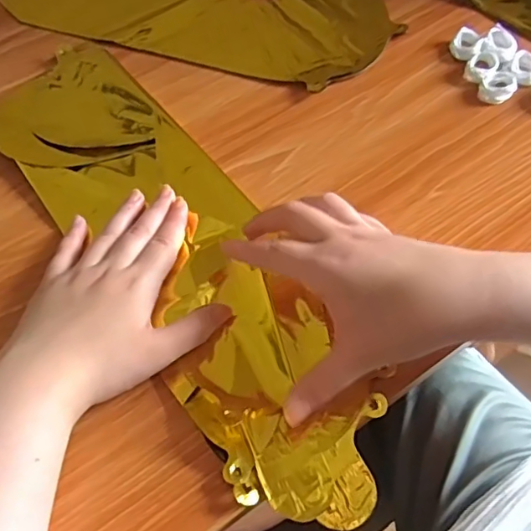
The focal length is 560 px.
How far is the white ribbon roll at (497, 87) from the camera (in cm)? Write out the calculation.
Edge pixels: (478, 87), (517, 87)
Real size ≈ 3.3 cm
Apparent size = 517 − 478 = 39 px
Distance = focal length × real size / apparent size = 560 × 3.3 / 39 = 47.4 cm
